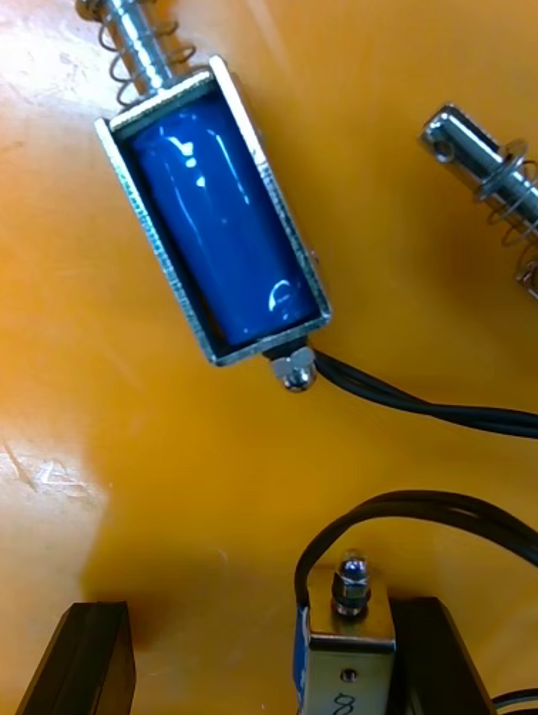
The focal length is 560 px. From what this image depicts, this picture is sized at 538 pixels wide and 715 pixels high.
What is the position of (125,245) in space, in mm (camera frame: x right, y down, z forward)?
(-20, -15, 76)

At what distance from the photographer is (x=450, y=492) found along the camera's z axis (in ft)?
0.293

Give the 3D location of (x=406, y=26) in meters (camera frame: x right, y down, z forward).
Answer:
(0.016, -0.039, 0.066)

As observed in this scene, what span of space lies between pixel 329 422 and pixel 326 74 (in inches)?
1.89

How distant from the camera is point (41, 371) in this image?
8.4 cm

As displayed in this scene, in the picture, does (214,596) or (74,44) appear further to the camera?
(214,596)

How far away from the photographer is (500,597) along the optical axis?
9.7 cm

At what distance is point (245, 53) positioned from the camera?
2.65 inches

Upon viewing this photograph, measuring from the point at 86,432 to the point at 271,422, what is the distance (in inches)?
1.15

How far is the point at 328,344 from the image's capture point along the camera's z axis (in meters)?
0.081

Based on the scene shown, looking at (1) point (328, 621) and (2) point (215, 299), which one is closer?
(2) point (215, 299)

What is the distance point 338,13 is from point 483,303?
0.041m

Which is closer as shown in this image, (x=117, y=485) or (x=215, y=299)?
(x=215, y=299)

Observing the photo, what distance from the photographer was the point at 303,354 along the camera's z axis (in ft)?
0.223

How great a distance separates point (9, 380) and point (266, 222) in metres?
0.049

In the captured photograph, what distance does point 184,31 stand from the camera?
0.067 metres

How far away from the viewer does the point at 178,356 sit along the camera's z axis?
8.2cm

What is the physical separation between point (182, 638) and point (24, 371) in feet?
0.190

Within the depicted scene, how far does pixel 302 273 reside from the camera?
62 mm

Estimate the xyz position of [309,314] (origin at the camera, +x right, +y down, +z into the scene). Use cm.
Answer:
(0.5, -0.5, 6.3)

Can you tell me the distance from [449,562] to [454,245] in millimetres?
54
